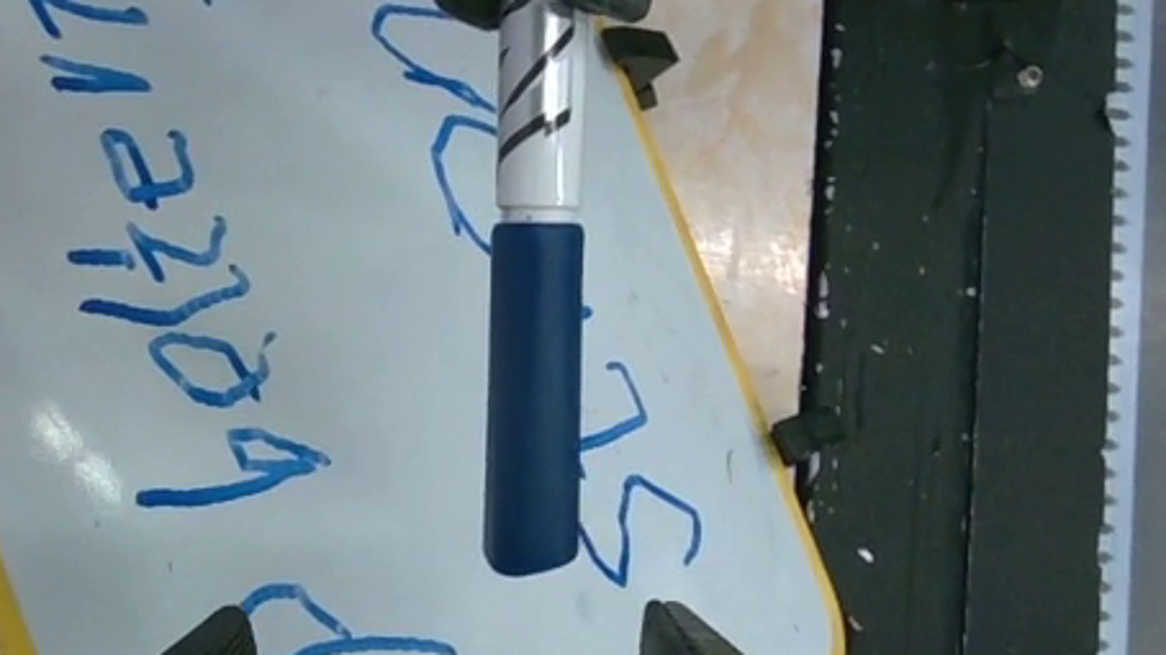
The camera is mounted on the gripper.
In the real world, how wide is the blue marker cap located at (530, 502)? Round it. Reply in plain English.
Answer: The true width of the blue marker cap located at (530, 502) is 1 centimeter.
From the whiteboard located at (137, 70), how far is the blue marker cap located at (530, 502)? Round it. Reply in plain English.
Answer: The vector from the whiteboard located at (137, 70) to the blue marker cap located at (530, 502) has a length of 15 centimeters.
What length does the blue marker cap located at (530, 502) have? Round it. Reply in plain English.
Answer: Measured end to end, the blue marker cap located at (530, 502) is approximately 4 centimeters.
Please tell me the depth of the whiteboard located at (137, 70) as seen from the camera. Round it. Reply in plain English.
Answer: As far as I can tell, the whiteboard located at (137, 70) is 23 centimeters from the camera.
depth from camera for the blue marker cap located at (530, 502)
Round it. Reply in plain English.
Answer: The range from the camera to the blue marker cap located at (530, 502) is 13 centimeters.
